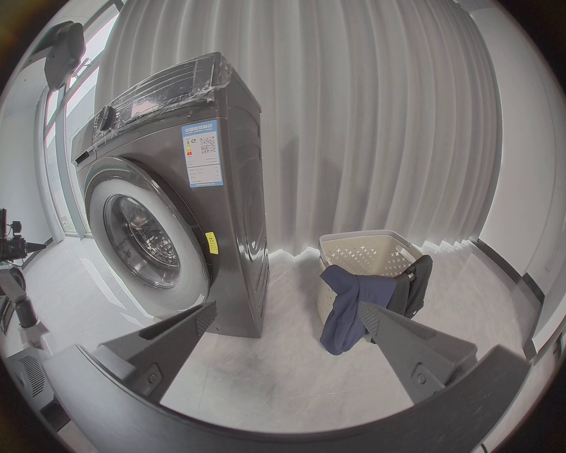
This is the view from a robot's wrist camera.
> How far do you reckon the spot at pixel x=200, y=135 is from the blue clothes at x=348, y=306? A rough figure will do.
The distance of the spot at pixel x=200, y=135 from the blue clothes at x=348, y=306 is about 496 mm.
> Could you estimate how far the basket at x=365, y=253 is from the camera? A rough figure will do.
The z-distance from the camera to the basket at x=365, y=253 is 650 mm.
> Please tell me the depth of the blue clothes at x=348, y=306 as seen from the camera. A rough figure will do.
The estimated depth of the blue clothes at x=348, y=306 from the camera is 359 mm.
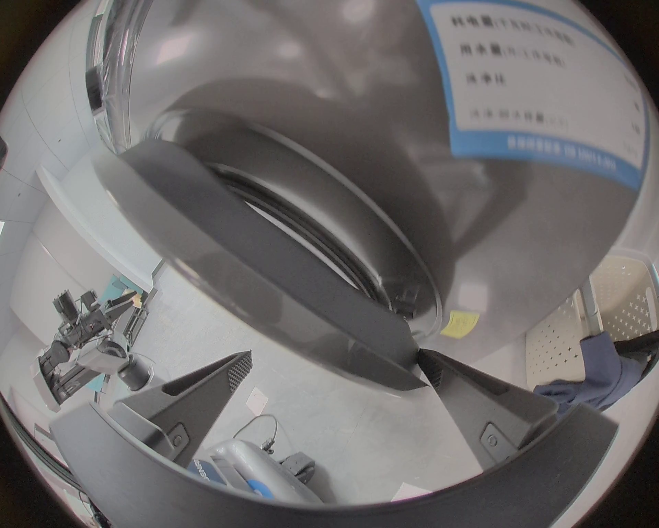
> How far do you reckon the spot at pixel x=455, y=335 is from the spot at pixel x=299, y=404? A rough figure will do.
The distance of the spot at pixel x=455, y=335 from the spot at pixel x=299, y=404 is about 640 mm.
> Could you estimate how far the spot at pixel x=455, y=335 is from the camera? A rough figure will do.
The z-distance from the camera to the spot at pixel x=455, y=335 is 127 mm.
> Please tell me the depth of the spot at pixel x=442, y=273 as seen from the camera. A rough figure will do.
The estimated depth of the spot at pixel x=442, y=273 from the camera is 77 mm.
